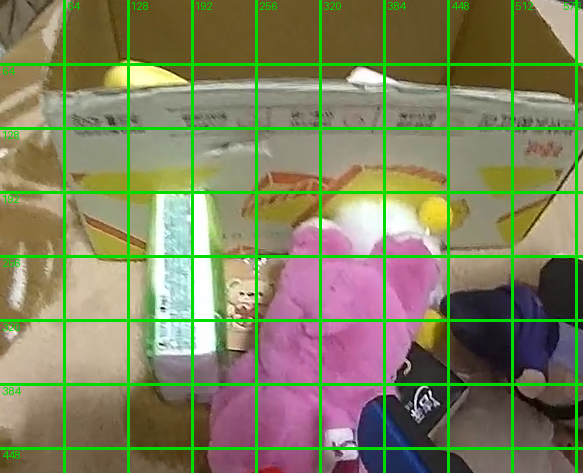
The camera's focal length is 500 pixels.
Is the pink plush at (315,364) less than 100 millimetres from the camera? nope
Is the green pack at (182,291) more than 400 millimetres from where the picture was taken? nope
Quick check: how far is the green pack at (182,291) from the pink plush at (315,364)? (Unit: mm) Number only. 54
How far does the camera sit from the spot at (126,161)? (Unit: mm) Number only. 184
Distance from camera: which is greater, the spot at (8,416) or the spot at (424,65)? spot at (424,65)
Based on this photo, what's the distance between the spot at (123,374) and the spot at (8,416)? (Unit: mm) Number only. 56
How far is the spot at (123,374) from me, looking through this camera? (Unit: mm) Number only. 204
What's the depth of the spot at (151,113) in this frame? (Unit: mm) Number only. 166
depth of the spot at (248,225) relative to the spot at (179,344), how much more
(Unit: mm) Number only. 69
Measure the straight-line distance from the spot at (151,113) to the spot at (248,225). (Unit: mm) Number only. 81
